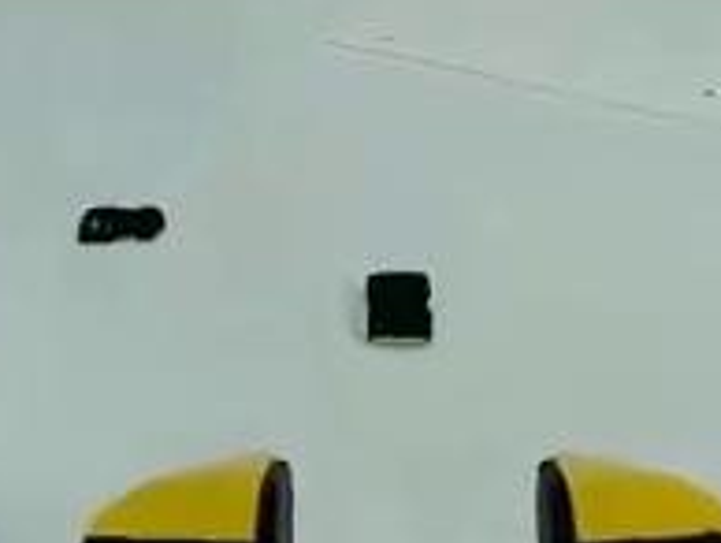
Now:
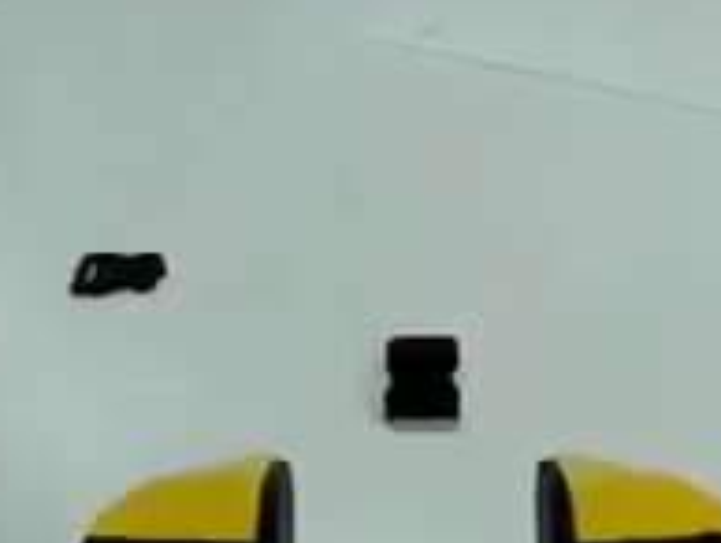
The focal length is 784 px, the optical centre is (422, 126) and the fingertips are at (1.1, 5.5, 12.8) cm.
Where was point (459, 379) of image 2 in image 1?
[431, 306]
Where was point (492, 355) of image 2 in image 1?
[458, 293]
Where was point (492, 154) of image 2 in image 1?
[453, 140]
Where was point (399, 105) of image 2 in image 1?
[366, 99]
